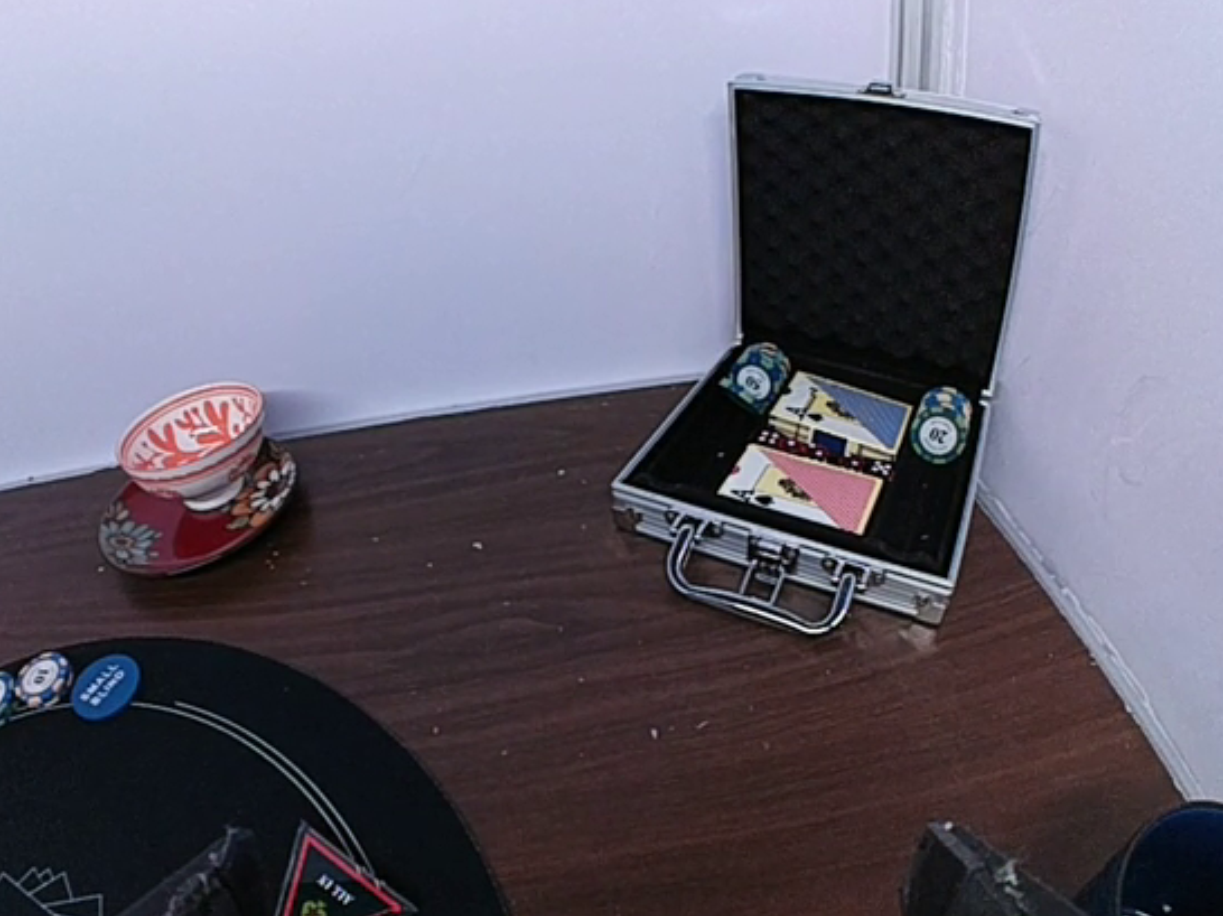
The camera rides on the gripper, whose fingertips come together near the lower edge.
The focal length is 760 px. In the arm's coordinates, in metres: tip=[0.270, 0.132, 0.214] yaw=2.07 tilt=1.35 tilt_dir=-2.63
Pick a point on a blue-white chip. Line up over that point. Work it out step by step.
Blue-white chip: at (106, 688)
Spot straight below the gripper: below the picture
Offset right in the picture ≈ -0.300 m
Offset up in the picture ≈ 0.189 m
Picture right, in the arm's axes = (cos(yaw), sin(yaw)) = (cos(2.07), sin(2.07)) = (-0.479, 0.878)
Picture up, in the arm's axes = (-sin(yaw), cos(yaw)) = (-0.878, -0.479)
Move = offset right × picture right + offset up × picture up = -0.300 × (-0.479, 0.878) + 0.189 × (-0.878, -0.479) = (-0.022, -0.354) m
Target = tip + move = (0.270, 0.132) + (-0.022, -0.354) = (0.248, -0.222) m
Distance to move = √((-0.022)² + (-0.354)²) = 0.355 m
Lined up to begin with (within 0.02 m)? 0.355 ≥ 0.02, so no
